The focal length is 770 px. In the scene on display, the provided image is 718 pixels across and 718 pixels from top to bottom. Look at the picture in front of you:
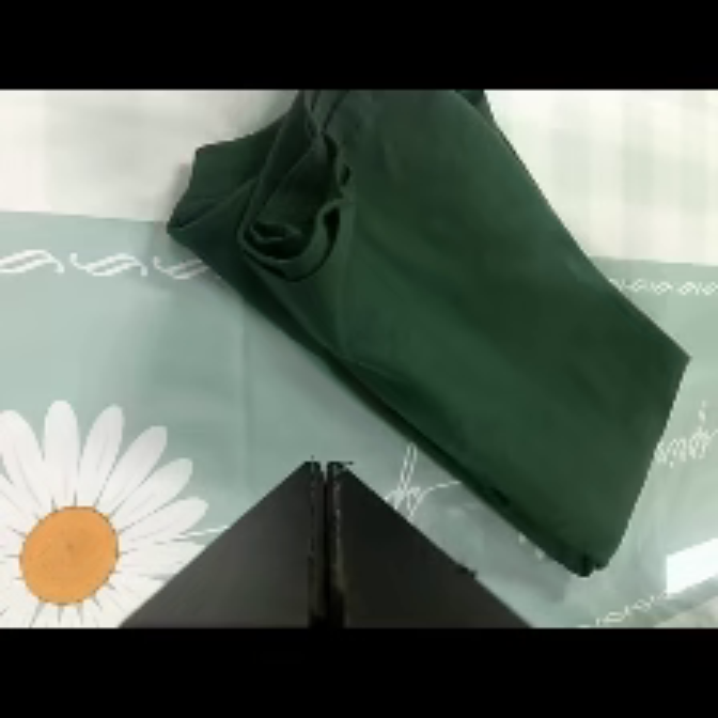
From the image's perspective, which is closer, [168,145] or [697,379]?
[168,145]

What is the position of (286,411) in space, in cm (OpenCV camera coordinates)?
(-2.2, 1.9, 35.4)

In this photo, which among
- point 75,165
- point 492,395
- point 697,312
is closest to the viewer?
point 75,165

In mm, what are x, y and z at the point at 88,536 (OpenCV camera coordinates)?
(-95, 64, 297)

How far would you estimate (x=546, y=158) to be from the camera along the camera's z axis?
46.8cm

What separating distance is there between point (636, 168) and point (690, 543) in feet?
0.924

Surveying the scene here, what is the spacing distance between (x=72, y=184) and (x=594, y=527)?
35.1 cm

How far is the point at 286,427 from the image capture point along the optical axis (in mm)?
354

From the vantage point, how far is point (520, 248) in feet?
1.403

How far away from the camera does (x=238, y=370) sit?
0.338 meters

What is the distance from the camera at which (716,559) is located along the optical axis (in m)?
0.604

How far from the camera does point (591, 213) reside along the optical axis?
497mm

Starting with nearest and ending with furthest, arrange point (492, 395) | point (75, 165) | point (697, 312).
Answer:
1. point (75, 165)
2. point (492, 395)
3. point (697, 312)

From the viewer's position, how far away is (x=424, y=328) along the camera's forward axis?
394 mm

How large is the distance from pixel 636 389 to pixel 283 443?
0.258 m

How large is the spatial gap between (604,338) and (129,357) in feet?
0.983

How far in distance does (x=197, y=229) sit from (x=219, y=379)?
2.53 inches

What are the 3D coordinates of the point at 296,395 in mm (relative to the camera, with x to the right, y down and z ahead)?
(-18, 11, 357)

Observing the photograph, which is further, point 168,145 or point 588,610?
point 588,610

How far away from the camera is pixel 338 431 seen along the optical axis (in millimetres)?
372

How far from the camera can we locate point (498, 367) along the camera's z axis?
42.5 centimetres

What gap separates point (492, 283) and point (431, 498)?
12.1 centimetres

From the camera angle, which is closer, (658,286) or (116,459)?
(116,459)
